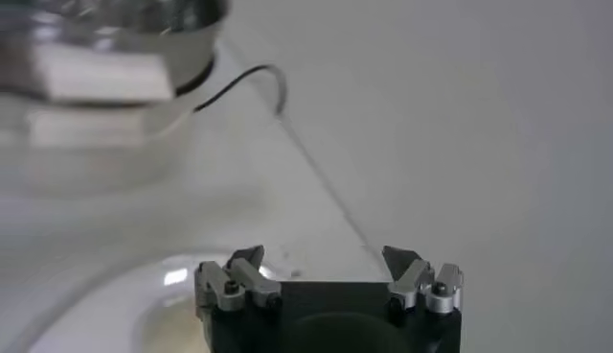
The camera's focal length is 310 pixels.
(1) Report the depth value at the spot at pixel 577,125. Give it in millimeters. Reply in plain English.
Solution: Seen from the camera, the spot at pixel 577,125 lies at a depth of 308 mm.
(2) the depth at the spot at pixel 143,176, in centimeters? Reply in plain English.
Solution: Measured from the camera, the spot at pixel 143,176 is 37.5 cm away.
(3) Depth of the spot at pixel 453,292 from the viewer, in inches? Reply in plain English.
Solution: The depth of the spot at pixel 453,292 is 5.8 in.
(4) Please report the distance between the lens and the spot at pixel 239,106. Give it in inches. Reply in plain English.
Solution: The estimated depth of the spot at pixel 239,106 from the camera is 19.9 in.
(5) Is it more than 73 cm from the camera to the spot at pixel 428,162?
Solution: No
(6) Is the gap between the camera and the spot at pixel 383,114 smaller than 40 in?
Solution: Yes
